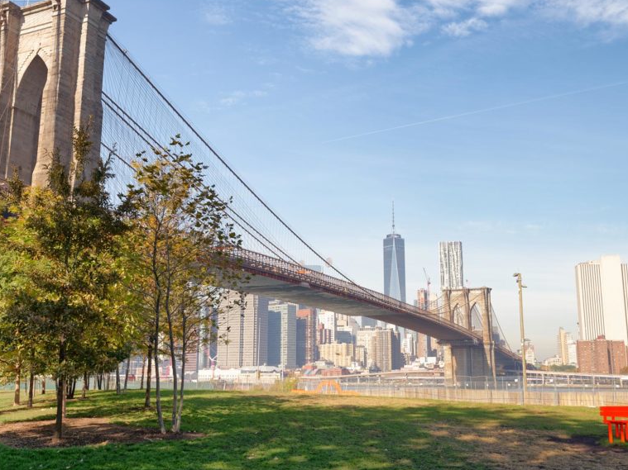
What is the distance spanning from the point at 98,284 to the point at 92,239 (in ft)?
4.43

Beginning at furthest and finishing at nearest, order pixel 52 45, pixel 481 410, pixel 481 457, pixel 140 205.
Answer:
pixel 52 45 → pixel 481 410 → pixel 140 205 → pixel 481 457

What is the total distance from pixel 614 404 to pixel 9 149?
143 ft

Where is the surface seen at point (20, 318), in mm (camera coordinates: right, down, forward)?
(-7827, 2228, 14448)

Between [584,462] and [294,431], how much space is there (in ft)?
26.1

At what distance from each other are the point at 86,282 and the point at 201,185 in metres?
4.65

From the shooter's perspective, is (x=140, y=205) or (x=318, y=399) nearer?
(x=140, y=205)

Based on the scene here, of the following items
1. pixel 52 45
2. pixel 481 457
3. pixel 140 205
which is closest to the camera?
pixel 481 457

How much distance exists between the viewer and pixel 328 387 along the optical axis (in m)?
45.2

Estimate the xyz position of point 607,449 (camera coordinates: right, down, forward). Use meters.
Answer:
(7.96, 5.85, 15.36)

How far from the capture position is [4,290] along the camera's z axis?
17347 millimetres

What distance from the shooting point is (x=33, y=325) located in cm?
1462

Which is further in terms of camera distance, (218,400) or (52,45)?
(52,45)

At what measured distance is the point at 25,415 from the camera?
20.9 meters

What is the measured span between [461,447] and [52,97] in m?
38.5

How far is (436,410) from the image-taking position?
2520 centimetres

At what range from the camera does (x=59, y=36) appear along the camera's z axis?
41.8m

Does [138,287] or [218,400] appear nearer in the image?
[138,287]

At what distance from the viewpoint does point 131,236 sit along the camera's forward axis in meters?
17.9

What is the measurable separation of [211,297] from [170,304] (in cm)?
140

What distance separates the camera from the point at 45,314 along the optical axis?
14.8 meters

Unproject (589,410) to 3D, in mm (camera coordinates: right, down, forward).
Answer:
(12951, 8319, 26639)

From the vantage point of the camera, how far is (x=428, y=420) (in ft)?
70.5
